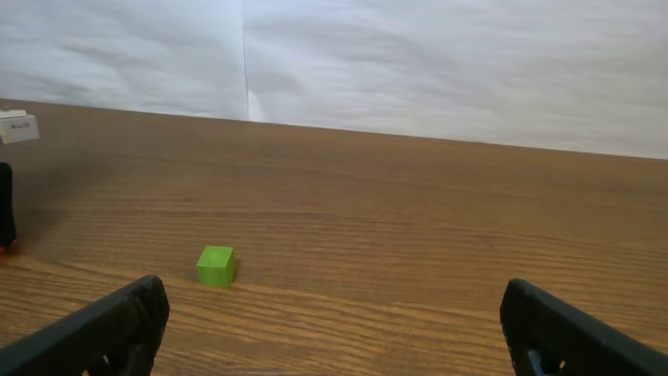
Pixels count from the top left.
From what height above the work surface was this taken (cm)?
24.9 centimeters
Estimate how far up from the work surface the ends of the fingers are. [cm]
16.9 centimeters
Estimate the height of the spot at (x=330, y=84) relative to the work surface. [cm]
8.2 centimeters
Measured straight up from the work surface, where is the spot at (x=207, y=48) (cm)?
12.9 centimeters
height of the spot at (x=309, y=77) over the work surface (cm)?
9.3 centimeters
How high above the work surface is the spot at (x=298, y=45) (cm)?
14.3 centimeters
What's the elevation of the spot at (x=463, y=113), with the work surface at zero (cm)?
5.0 centimeters
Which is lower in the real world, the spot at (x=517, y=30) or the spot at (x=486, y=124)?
the spot at (x=486, y=124)
